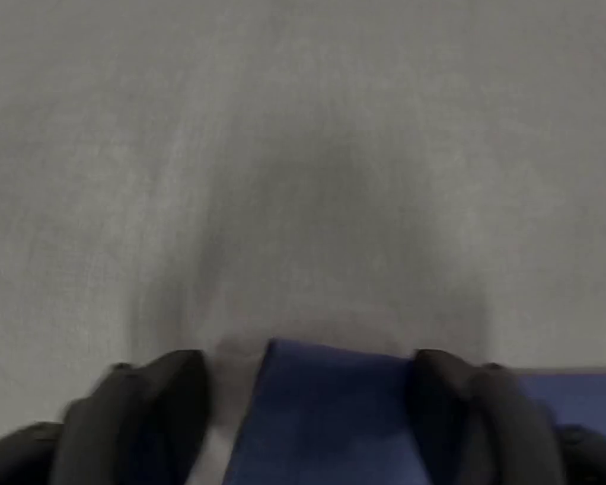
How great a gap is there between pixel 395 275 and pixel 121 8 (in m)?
0.26

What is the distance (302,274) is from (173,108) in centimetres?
10.0

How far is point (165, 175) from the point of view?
0.431ft

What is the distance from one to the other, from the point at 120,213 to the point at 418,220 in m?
0.12

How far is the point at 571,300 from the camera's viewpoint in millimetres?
113

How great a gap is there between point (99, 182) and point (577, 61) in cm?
32.2

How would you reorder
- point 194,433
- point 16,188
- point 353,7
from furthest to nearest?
point 353,7 > point 16,188 > point 194,433

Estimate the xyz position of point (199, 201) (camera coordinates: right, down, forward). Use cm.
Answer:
(-4.1, -1.5, 12.7)

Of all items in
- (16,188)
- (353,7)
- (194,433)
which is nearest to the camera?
(194,433)

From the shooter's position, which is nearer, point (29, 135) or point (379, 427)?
point (379, 427)

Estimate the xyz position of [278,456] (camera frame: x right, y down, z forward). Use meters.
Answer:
(-0.009, 0.075, 0.103)

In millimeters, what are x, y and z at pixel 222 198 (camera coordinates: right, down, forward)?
(-32, -17, 128)

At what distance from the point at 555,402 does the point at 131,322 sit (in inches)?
6.70

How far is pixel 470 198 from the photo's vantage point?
0.13m

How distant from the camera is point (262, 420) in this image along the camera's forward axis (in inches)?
4.23

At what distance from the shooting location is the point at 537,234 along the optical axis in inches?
4.84

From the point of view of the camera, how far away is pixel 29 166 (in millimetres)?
135

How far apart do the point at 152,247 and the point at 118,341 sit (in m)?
0.04

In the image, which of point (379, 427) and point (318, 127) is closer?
point (379, 427)

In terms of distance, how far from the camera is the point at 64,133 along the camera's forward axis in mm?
141

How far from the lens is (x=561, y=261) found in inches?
4.67

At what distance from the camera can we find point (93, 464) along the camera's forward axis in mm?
48

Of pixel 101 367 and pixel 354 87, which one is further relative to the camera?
pixel 354 87
